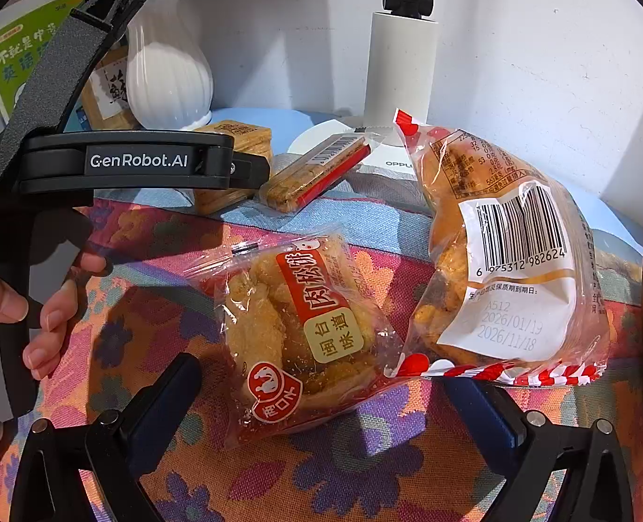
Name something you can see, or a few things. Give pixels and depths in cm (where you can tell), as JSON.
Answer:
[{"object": "red-labelled pastry packet", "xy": [299, 335], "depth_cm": 8.4}, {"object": "taller snack bag", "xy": [506, 264]}]

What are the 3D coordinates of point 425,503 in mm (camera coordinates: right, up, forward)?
(37, -85, 70)

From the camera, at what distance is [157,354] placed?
10.8 centimetres

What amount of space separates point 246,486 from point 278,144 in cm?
23.9

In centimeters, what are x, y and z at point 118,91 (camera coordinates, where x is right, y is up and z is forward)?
(-24.8, 21.3, 24.5)

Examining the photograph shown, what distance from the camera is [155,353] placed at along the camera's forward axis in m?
0.108

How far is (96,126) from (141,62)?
0.147m

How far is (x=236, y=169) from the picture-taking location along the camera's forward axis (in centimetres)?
12.8

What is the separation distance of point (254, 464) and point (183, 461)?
2.9cm

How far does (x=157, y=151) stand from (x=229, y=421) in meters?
0.100

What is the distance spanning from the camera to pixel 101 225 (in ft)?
0.529

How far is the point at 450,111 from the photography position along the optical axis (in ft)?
0.766

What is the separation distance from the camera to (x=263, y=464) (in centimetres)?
8.2

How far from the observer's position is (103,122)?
0.851 ft

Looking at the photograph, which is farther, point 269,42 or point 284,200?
point 269,42

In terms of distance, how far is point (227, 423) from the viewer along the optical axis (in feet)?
0.301

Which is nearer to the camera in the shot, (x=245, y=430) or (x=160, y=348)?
(x=245, y=430)

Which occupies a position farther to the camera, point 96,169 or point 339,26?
point 339,26
